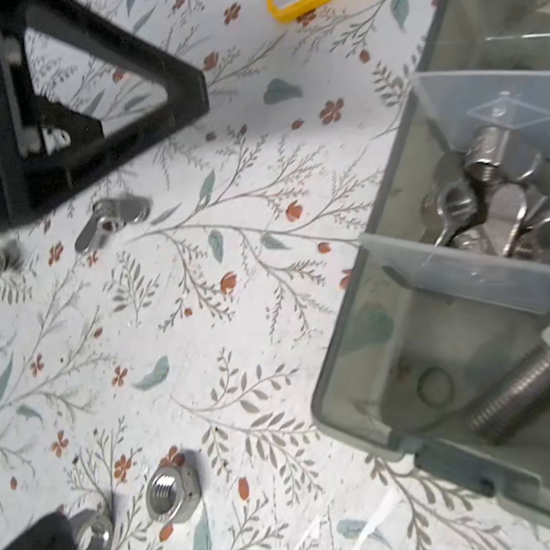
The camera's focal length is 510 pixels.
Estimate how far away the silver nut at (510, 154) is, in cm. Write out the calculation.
Actual size ≈ 3.1 cm
Opposite edges: (465, 154), (539, 154)
Apparent size = 539 − 465 = 74 px
Distance from the camera = focal length × actual size ÷ apparent size = 510 × 3.1 ÷ 74 = 21.4 cm
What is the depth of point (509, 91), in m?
0.190
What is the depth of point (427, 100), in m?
0.214
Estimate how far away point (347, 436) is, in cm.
17.6
